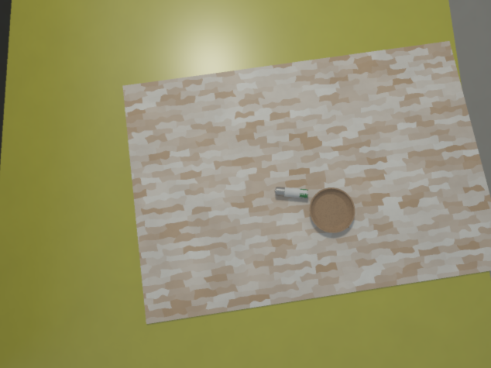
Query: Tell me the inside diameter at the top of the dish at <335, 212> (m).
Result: 0.07
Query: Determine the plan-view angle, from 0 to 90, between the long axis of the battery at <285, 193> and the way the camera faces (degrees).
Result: 88
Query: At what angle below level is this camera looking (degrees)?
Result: 80
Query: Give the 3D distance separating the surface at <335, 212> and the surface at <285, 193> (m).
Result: 0.08
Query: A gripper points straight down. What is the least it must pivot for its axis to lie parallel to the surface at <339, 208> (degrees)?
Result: 90
